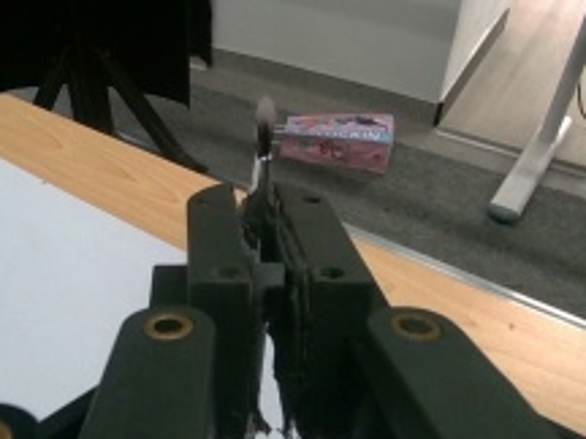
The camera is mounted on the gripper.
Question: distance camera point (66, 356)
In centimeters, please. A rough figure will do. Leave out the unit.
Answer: 33

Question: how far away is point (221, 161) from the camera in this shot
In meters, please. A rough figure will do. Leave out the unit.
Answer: 1.54

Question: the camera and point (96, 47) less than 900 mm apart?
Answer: no

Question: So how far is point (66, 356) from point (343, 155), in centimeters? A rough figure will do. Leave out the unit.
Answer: 123

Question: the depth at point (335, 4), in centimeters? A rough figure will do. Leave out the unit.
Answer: 161

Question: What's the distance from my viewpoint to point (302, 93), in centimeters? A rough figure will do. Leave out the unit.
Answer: 179

